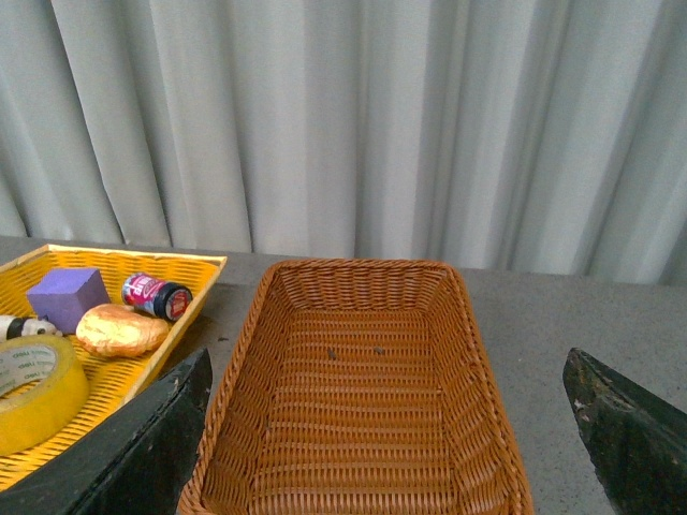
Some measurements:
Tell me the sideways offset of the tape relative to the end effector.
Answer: Left 11.0 inches.
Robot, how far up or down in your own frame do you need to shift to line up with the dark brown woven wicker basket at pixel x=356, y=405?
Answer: Down 10.0 inches.
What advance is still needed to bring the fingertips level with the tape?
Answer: About 7.0 inches.
